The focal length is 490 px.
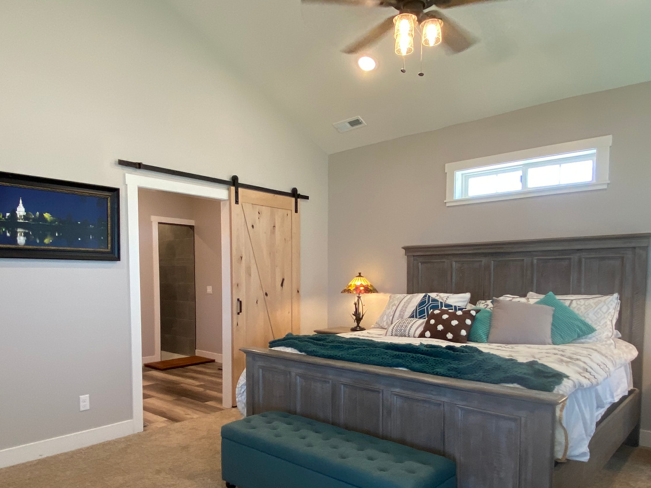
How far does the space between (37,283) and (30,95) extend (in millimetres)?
1297

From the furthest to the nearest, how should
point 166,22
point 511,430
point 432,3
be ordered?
point 166,22
point 432,3
point 511,430

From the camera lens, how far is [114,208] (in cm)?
386

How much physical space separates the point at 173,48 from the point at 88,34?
0.73m

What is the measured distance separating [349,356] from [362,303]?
2.60 metres

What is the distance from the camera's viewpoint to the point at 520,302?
355 centimetres

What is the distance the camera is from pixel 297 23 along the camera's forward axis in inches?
163

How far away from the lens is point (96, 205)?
3.75 metres

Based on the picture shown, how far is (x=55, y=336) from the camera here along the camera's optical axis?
3487 mm

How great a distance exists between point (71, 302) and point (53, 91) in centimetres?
151

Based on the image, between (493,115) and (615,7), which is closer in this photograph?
(615,7)

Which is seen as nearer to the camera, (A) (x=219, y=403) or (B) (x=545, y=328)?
(B) (x=545, y=328)

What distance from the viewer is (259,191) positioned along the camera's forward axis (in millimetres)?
5017

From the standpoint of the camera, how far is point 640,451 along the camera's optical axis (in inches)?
139

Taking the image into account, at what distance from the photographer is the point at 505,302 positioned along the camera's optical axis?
11.7 ft

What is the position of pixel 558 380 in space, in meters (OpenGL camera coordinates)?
(1.05, -0.63, -2.19)

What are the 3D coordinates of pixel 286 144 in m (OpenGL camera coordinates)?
(-0.43, 1.00, -5.39)

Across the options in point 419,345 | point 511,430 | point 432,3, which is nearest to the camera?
point 511,430

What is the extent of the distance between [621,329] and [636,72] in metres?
1.87

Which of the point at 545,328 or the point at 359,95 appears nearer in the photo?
the point at 545,328

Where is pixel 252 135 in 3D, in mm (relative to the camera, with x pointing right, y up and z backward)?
(-727, 1026, -5026)

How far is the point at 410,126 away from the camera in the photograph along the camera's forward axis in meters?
5.04

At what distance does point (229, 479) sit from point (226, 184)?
9.31 ft
